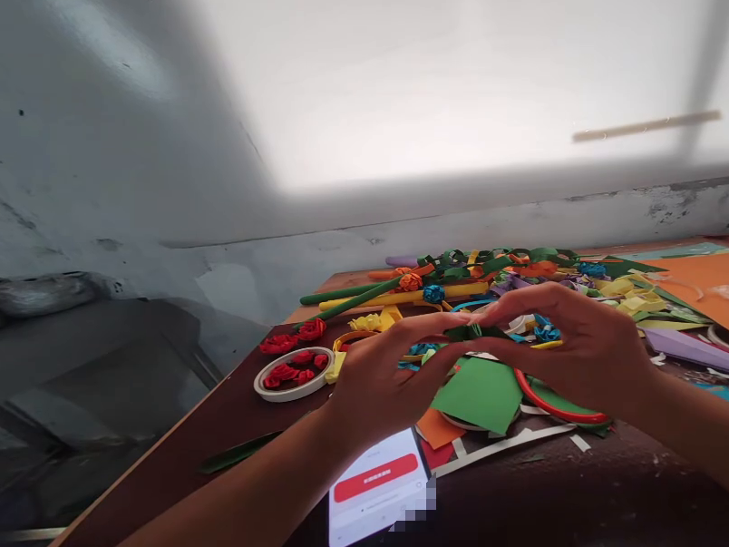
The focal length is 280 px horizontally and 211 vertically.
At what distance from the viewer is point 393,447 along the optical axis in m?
0.251

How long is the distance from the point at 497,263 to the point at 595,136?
1.501ft

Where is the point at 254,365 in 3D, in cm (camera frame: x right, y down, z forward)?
(-14.3, 16.9, 47.6)

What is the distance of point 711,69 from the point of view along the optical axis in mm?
334

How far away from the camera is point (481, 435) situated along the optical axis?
0.239 meters

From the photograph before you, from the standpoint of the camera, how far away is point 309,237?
78.6 cm

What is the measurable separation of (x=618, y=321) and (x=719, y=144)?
0.775 meters

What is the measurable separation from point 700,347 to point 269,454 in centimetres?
41.7

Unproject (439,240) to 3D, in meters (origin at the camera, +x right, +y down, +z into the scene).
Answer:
(0.190, -0.113, 0.707)

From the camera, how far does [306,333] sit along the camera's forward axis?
0.476m

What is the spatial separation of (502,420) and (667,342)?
22.7 centimetres

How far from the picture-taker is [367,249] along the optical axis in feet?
2.515

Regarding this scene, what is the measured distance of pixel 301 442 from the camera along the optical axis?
0.213 metres

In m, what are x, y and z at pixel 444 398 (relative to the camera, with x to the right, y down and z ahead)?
(0.078, 0.163, 0.277)

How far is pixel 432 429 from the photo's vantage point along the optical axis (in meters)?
0.258

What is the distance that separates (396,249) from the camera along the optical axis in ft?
2.447

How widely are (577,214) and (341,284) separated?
627 millimetres
